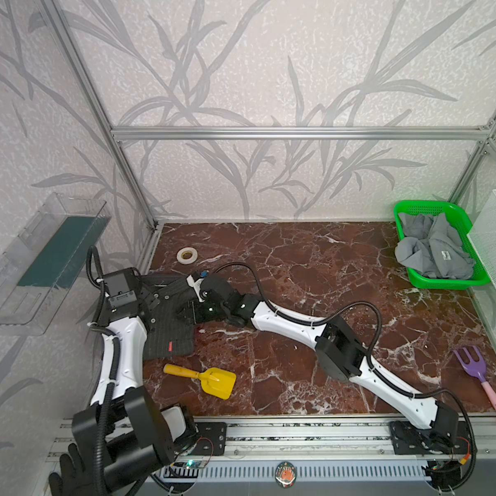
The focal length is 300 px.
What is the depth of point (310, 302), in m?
1.015
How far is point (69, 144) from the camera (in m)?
0.820
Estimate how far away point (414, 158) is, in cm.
107.9
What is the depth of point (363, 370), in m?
0.658
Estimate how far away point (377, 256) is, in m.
1.140
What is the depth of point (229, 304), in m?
0.766
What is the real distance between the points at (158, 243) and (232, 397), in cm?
66.4
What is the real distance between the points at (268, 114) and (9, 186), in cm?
67.7
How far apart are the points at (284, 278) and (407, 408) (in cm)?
55.1
